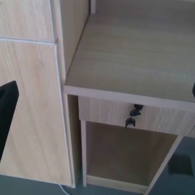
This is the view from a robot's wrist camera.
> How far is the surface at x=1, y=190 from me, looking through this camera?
93.0 centimeters
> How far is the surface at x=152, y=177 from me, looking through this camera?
82.0 centimeters
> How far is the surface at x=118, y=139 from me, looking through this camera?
99.2 centimeters
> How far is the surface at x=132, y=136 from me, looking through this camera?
100.3 centimeters
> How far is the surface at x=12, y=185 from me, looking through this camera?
94.5 centimeters
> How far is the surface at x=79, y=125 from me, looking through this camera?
68.7 centimeters
